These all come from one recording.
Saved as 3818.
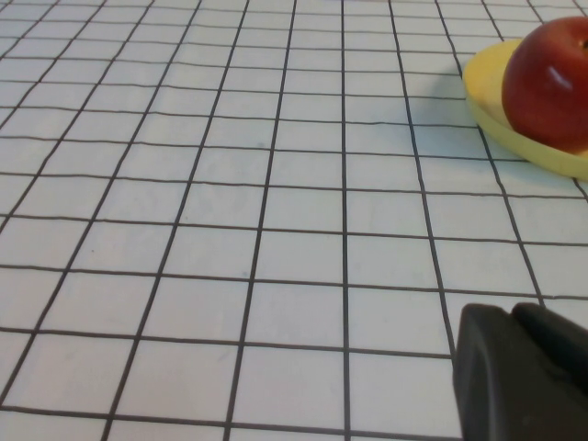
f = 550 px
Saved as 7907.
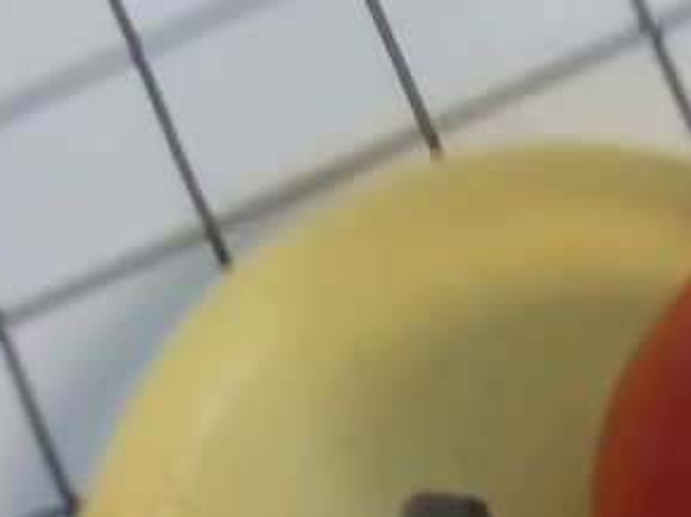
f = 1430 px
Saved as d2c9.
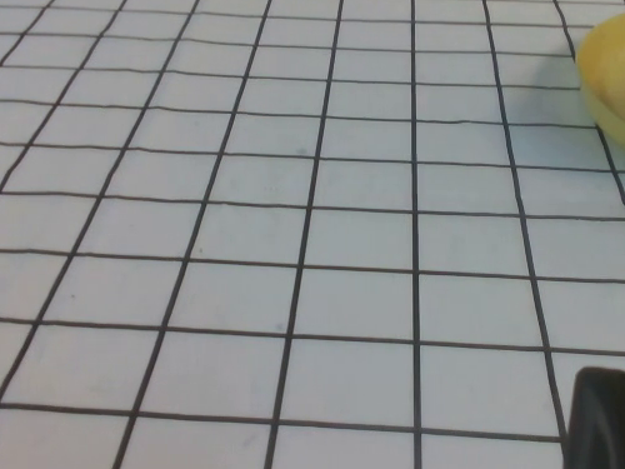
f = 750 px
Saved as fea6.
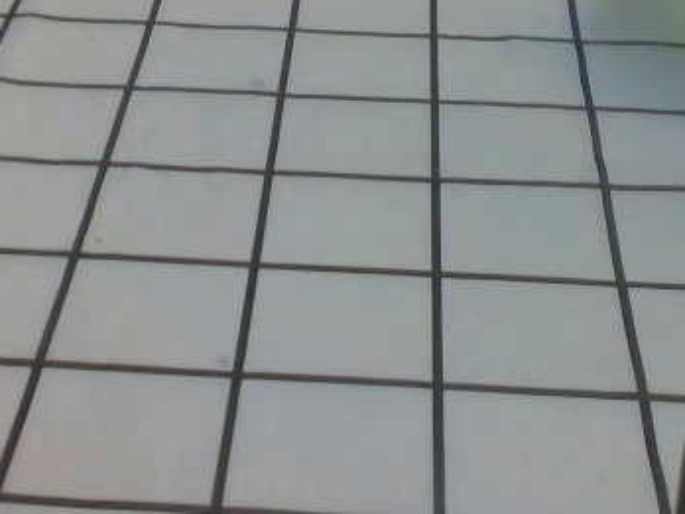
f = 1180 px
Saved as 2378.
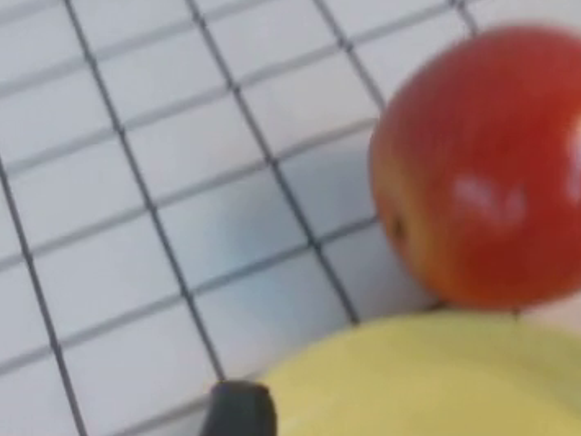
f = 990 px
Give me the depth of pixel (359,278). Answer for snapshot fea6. Looks like 0.314 metres.
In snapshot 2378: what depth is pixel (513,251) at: Roughly 0.288 metres.
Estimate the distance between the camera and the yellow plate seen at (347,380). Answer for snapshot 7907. 0.290 metres, roughly.
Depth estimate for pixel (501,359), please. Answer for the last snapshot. Pixel (501,359) sits about 0.317 metres away.
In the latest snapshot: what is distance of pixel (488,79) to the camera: The camera is 0.287 metres from pixel (488,79).
